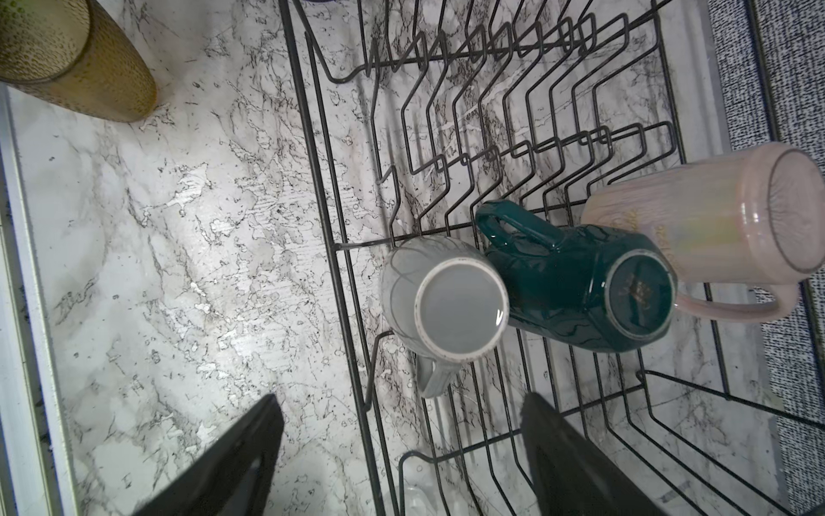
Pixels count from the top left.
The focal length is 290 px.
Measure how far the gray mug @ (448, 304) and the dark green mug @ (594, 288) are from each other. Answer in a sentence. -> distance from the gray mug @ (448, 304) to the dark green mug @ (594, 288) is roughly 3.2 inches
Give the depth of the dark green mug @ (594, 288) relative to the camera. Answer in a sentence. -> The picture puts the dark green mug @ (594, 288) at a depth of 6.2 inches.
